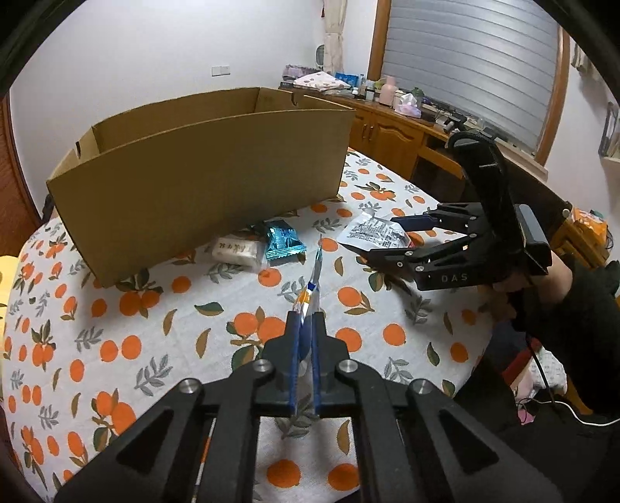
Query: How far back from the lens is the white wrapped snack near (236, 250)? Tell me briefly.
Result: Roughly 203 millimetres.
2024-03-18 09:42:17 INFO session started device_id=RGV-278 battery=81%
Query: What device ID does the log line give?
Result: The device ID is RGV-278.
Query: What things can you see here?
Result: Cardboard box, small packets, black grippers, patterned tablecloth
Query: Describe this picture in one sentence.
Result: A cardboard box and a few small wrapped packets are on a table with a fruit-patterned cloth, while a person's hand holds a black gripper at the right.
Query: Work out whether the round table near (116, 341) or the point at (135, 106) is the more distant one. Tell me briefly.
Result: Probably the point at (135, 106).
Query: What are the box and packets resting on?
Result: A table with a patterned cloth
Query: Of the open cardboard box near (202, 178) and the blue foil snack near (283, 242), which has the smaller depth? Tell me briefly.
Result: Closer: the open cardboard box
